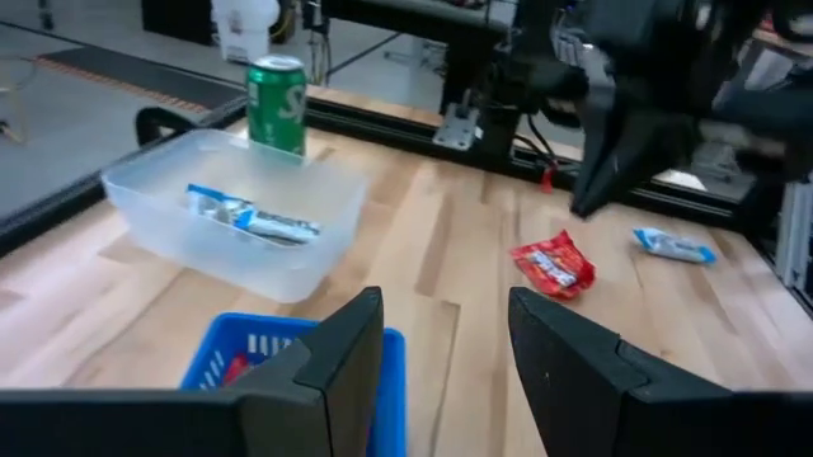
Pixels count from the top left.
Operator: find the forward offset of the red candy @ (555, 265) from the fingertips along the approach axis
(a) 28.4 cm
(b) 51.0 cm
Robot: a
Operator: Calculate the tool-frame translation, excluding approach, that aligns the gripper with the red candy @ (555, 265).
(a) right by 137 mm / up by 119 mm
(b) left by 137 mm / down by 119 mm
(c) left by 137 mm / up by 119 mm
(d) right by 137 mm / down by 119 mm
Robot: d
